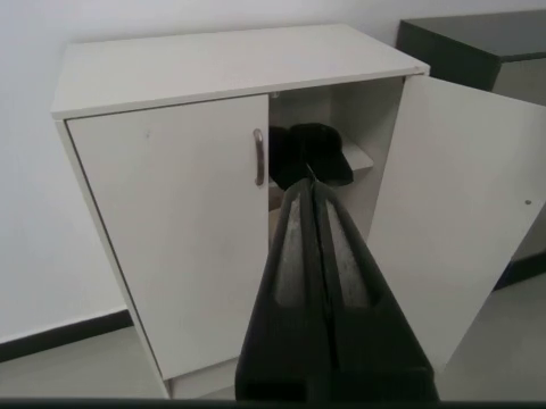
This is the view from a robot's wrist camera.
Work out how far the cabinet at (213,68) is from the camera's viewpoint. 47.4 cm
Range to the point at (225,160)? 47.6 cm
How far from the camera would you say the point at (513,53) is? 55.6 cm
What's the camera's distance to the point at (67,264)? 80.9 cm
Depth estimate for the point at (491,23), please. 71.8 cm
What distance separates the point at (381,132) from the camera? 62.9 cm
